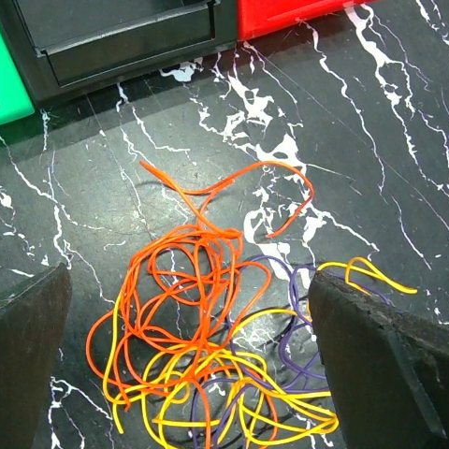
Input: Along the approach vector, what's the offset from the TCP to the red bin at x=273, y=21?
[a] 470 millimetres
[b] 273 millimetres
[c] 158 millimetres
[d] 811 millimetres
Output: c
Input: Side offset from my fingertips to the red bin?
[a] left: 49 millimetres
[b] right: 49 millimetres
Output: b
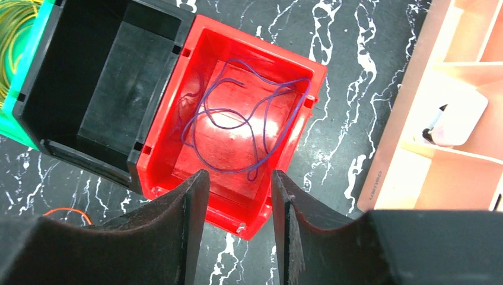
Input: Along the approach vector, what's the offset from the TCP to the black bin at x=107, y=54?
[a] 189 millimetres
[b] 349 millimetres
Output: a
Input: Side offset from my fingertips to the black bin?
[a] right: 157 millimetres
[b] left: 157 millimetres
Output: b
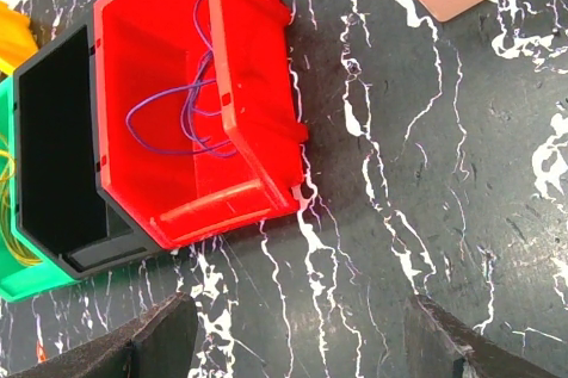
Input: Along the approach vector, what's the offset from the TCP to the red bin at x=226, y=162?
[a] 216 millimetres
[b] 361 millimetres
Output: a
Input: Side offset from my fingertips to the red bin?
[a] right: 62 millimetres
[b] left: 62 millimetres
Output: b
